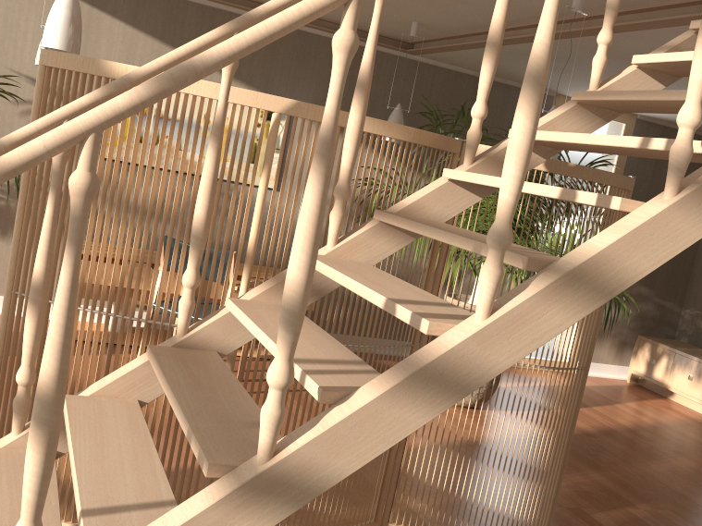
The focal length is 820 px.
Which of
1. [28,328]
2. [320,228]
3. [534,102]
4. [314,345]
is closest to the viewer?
[320,228]

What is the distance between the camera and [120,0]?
5.57 metres

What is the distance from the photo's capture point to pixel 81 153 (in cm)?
138

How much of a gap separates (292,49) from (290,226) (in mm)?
3700

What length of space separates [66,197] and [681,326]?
6.76 m

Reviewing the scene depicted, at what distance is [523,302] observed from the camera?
1.74 meters

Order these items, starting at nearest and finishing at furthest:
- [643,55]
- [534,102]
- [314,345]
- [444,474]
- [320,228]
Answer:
[320,228]
[534,102]
[314,345]
[643,55]
[444,474]

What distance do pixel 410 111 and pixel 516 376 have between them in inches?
94.5

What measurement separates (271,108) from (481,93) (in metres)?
0.68

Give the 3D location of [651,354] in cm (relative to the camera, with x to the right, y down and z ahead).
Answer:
(272, 83, 745)

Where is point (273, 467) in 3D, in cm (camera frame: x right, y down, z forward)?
(-15, 40, 160)

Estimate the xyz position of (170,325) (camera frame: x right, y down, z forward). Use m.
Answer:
(-0.58, 0.20, 2.63)

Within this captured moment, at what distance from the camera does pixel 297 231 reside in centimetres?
156

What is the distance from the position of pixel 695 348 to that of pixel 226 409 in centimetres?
656

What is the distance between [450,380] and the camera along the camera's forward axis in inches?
67.4

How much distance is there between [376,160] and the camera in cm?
648

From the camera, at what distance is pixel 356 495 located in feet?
12.3

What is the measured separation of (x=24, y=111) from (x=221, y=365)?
385 centimetres

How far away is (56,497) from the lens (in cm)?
208

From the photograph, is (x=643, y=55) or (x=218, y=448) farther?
(x=643, y=55)

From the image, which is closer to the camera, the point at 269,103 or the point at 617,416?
the point at 269,103

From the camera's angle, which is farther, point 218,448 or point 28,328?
point 28,328

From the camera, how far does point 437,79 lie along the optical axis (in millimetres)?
6544
